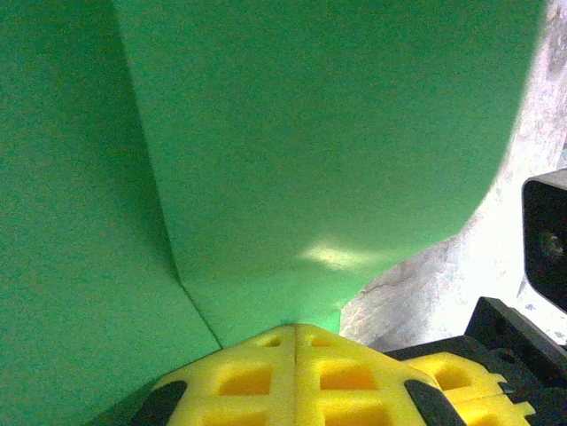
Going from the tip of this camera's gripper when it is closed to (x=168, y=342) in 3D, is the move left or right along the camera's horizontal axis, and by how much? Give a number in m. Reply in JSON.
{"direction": "left", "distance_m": 0.023}

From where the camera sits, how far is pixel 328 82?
0.200 ft

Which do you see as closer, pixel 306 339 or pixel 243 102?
pixel 243 102

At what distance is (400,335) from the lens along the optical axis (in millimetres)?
165

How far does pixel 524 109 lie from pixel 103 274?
10.42 inches

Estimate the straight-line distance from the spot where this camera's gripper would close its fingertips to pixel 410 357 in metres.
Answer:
0.052

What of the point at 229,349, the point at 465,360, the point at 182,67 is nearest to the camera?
the point at 182,67

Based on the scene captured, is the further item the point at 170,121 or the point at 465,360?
the point at 465,360

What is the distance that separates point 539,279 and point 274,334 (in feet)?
0.308

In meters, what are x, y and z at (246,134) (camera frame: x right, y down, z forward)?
(-0.007, -0.013, 0.055)

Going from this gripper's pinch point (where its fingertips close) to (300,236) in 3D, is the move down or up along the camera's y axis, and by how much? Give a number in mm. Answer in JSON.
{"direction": "up", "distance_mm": 30}

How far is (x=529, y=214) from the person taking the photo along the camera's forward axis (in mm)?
111

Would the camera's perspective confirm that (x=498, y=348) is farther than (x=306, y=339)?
Yes

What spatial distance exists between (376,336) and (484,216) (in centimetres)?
13.0

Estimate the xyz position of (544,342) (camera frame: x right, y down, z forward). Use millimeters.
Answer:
(91, 46, 122)

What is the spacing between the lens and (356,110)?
6.9 centimetres

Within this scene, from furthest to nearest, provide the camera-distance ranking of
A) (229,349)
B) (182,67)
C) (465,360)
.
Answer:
(465,360) > (229,349) > (182,67)

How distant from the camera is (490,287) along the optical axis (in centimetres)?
31.0

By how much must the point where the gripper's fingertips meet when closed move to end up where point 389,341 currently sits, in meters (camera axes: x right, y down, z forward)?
(0.044, 0.022, 0.062)

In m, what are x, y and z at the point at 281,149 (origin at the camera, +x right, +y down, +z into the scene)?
(-0.001, -0.011, 0.061)

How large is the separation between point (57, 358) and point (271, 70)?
0.052 metres

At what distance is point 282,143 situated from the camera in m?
0.060

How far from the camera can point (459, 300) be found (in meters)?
0.235

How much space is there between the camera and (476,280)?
25.6cm

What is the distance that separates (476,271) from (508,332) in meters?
0.129

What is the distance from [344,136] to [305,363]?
46mm

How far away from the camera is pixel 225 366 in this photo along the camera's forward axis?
0.070 m
